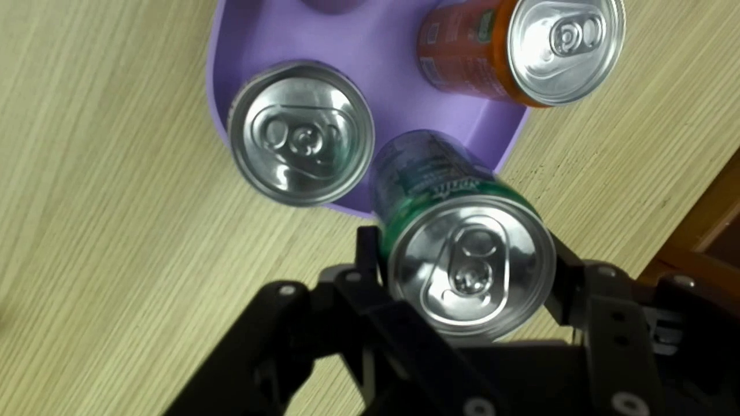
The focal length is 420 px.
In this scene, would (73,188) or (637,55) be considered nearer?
(73,188)

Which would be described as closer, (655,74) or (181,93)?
(181,93)

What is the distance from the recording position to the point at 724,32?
1.021 feet

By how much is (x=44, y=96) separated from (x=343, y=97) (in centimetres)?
18.4

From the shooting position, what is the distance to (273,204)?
0.910ft

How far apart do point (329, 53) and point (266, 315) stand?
19.2 centimetres

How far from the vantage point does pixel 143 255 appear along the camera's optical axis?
270 millimetres

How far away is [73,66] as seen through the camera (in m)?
0.229

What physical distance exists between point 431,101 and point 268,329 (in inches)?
8.38

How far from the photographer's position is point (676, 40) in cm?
30.4

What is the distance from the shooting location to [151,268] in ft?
0.899

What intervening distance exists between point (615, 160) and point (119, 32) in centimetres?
34.1

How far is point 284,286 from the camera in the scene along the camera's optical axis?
0.383 ft

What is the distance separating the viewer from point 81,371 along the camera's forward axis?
0.941 feet

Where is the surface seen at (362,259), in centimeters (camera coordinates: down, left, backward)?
(1.7, 0.3, -13.8)

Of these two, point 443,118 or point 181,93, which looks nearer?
point 181,93

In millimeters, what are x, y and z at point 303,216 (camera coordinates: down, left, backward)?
(6, 47, -285)
